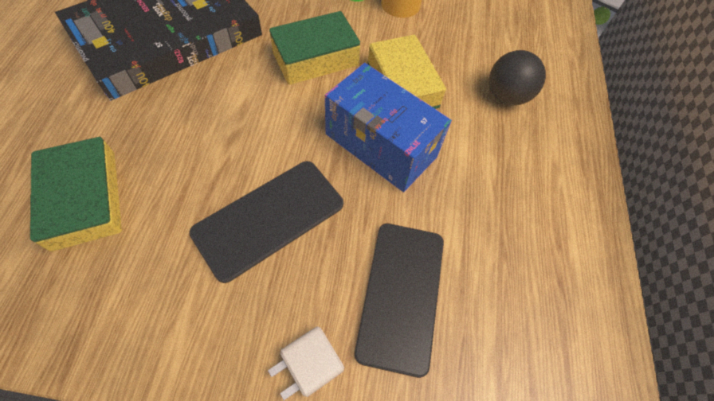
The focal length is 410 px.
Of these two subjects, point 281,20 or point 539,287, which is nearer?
point 539,287

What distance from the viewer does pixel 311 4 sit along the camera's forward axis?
610mm

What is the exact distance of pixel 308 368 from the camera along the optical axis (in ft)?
1.161

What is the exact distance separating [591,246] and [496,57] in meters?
0.290

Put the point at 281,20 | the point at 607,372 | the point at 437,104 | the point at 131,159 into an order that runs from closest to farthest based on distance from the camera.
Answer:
the point at 607,372
the point at 131,159
the point at 437,104
the point at 281,20

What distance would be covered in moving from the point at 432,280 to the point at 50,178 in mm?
401

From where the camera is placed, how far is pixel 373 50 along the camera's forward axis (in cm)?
52.1

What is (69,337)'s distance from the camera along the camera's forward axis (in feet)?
1.227

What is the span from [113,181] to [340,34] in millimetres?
320

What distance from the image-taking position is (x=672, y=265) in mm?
488

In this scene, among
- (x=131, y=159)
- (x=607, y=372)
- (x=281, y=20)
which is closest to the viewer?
(x=607, y=372)

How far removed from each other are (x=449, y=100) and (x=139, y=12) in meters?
0.424

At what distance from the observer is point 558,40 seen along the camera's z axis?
599 mm

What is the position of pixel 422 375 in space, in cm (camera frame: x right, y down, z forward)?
(5.9, 15.7, 36.6)

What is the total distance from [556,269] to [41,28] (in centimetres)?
72.4

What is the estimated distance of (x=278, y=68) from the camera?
21.47 inches

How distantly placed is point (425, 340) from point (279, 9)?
50.0cm

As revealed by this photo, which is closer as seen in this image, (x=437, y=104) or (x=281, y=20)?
(x=437, y=104)

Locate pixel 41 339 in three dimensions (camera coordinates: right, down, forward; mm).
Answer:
(-288, 127, 372)

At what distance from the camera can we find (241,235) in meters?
0.421

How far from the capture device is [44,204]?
1.315 feet

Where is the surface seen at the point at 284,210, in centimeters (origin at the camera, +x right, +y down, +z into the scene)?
(-7.7, 1.1, 43.7)

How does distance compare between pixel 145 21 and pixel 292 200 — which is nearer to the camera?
pixel 292 200
